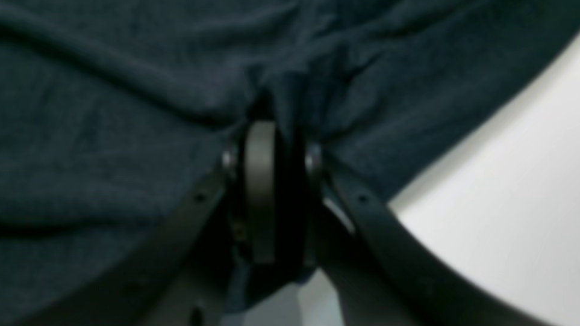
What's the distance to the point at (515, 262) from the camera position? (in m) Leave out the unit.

0.133

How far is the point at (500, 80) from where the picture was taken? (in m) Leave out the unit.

0.148

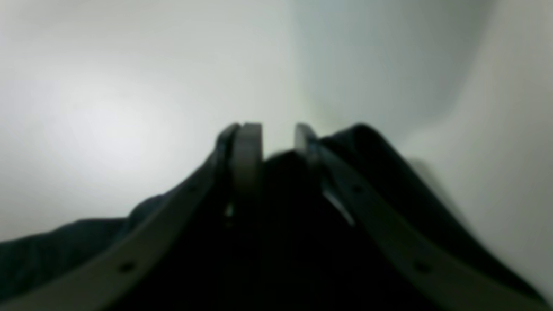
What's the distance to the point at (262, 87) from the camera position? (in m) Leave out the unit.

0.182

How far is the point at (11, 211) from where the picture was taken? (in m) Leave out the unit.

0.198

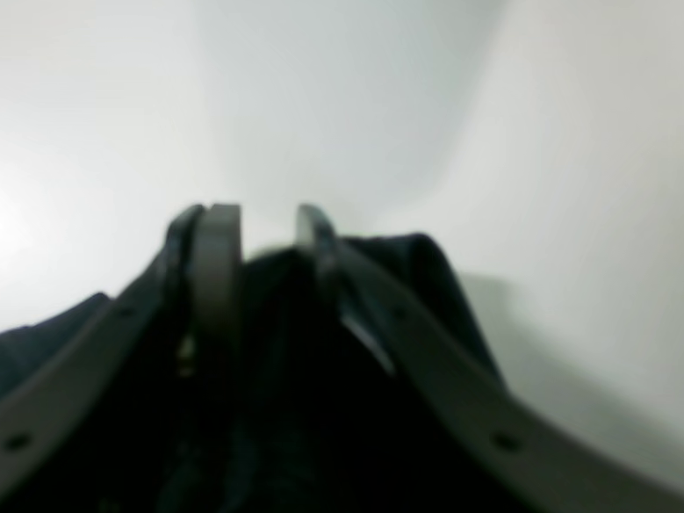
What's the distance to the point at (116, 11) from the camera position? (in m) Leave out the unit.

0.174

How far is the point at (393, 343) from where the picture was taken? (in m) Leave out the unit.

0.078

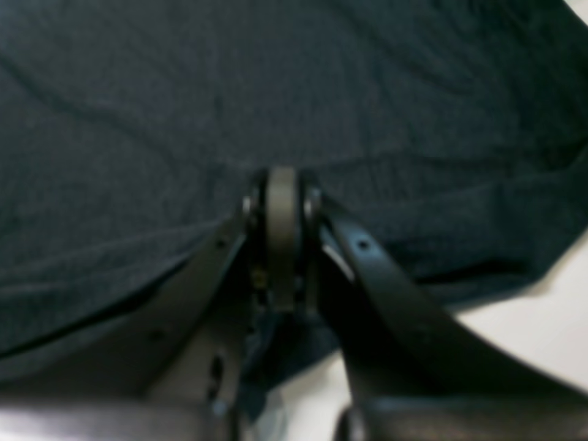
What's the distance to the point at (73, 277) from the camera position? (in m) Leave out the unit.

0.153

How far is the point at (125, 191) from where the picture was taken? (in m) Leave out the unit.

0.171

